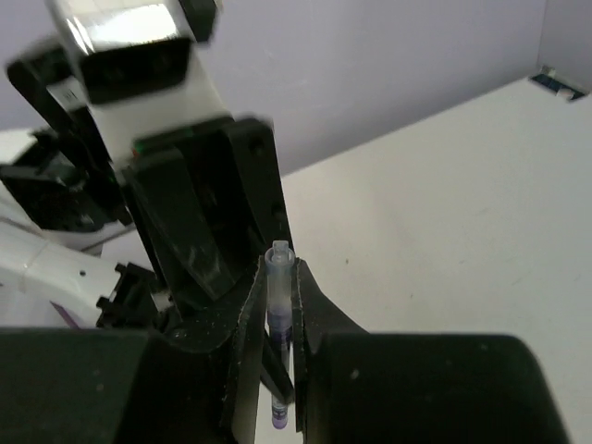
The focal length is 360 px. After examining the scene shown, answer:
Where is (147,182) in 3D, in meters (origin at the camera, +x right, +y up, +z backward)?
(-0.058, 0.018, -0.141)

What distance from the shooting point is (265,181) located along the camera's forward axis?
0.168 meters

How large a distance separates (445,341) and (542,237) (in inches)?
20.40

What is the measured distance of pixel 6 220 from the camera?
1.239ft

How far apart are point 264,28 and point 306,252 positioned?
36.0 centimetres

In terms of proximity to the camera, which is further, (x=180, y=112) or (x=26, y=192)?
(x=26, y=192)

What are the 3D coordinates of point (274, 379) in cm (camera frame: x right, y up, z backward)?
(-1.1, -7.5, -17.8)

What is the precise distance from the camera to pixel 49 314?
1.936ft

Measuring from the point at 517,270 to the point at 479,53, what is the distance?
456 mm

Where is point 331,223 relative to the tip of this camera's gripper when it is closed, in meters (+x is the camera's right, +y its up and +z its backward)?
(0.063, 0.023, -0.438)

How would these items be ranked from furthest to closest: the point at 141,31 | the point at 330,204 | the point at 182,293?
the point at 330,204, the point at 182,293, the point at 141,31

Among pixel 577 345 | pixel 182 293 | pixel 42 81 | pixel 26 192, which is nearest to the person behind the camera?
pixel 182 293

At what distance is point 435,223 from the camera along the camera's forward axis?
0.523 m

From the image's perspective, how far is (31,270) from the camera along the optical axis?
37.2 cm

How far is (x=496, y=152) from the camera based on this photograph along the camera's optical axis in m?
0.580

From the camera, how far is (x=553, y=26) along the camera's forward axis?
2.131ft

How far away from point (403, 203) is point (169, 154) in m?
0.475

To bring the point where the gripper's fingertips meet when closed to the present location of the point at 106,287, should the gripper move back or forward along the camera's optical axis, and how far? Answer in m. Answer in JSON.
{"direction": "forward", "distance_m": 0.250}

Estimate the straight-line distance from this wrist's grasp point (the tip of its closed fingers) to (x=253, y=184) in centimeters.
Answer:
4.1

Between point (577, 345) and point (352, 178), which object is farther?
point (352, 178)

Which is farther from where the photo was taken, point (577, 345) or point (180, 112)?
point (577, 345)

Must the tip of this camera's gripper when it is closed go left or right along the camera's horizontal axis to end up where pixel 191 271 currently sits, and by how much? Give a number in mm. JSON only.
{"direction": "left", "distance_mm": 37}

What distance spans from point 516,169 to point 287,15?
16.75 inches

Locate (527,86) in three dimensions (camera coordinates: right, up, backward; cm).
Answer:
(43.0, 26.2, -66.5)

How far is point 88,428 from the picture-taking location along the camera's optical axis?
0.029 meters

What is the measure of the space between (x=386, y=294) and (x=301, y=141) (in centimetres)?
37.1

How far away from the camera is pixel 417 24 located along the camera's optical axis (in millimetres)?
616
